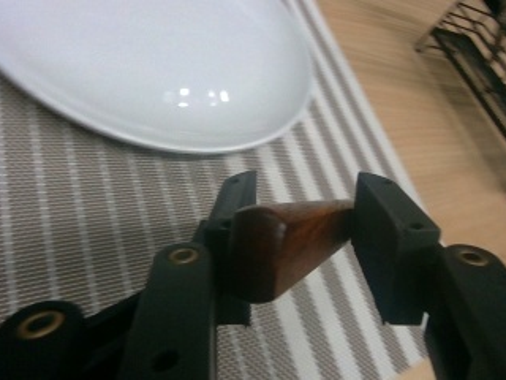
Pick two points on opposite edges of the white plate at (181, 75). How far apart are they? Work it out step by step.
Real size ≈ 17.1 cm
Edges: (8, 76), (312, 76)
Apparent size = 312 − 8 = 304 px
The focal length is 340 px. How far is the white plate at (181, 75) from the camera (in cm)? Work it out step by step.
Distance from the camera = focal length × real size / apparent size = 340 × 17.1 / 304 = 19.1 cm
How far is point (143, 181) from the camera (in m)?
0.167
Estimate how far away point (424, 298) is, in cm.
7.7
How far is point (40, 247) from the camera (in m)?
0.134
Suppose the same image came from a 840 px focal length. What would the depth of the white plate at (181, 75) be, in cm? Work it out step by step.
Distance from the camera = focal length × real size / apparent size = 840 × 17.1 / 304 = 47.3 cm
